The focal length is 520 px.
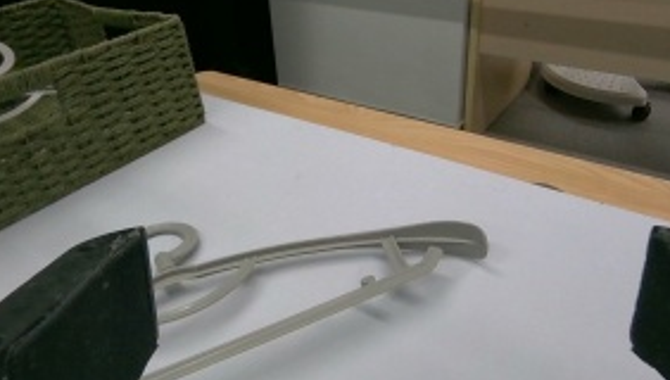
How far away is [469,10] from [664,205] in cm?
115.5

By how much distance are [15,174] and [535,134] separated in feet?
5.228

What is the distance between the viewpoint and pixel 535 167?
498 millimetres

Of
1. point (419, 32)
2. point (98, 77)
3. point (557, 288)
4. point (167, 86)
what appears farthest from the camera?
point (419, 32)

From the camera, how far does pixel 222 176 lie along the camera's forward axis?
0.499 metres

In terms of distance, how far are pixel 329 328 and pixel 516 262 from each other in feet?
0.472

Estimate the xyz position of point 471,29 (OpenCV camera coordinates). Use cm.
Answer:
(39.4, -46.0, 149.4)

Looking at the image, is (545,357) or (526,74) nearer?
(545,357)

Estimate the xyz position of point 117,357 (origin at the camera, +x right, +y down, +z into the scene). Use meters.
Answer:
(-0.032, 0.025, 0.076)

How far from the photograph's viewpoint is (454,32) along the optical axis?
4.966ft

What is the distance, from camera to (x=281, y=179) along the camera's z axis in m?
0.485

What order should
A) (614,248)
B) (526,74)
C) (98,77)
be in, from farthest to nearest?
(526,74) > (98,77) > (614,248)

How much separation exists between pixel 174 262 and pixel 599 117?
1762 mm

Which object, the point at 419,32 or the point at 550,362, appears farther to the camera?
the point at 419,32

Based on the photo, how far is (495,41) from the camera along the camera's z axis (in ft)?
4.877

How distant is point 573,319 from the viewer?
12.51 inches

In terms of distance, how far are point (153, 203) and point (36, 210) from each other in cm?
10.7

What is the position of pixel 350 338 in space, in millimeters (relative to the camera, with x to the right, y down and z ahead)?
(10, 94, 322)

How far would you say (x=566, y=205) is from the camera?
1.365 feet

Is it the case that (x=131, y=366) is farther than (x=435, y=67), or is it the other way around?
(x=435, y=67)

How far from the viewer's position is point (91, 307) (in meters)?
0.069

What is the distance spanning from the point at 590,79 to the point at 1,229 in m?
1.842

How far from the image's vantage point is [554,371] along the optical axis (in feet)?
0.945
